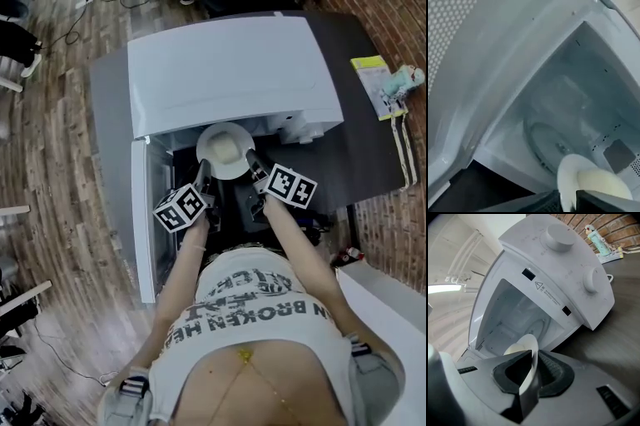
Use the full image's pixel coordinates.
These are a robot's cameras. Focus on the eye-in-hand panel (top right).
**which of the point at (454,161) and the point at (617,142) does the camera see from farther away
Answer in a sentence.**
Of the point at (454,161) and the point at (617,142), the one sitting further away is the point at (617,142).

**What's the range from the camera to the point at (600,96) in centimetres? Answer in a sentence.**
The point at (600,96) appears at a camera distance of 34.3 centimeters.

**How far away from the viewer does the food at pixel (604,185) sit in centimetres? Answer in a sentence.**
The z-distance from the camera to the food at pixel (604,185) is 10.8 centimeters.

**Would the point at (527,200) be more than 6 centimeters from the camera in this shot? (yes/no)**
Yes.

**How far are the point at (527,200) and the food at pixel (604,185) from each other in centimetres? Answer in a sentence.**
The distance from the point at (527,200) to the food at pixel (604,185) is 9.9 centimeters.

